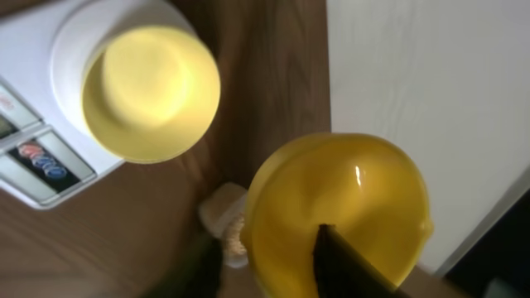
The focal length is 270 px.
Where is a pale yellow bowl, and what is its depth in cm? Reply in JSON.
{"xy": [151, 86], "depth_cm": 25.9}
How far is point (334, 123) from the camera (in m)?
0.656
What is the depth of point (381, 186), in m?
0.101
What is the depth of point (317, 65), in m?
0.510
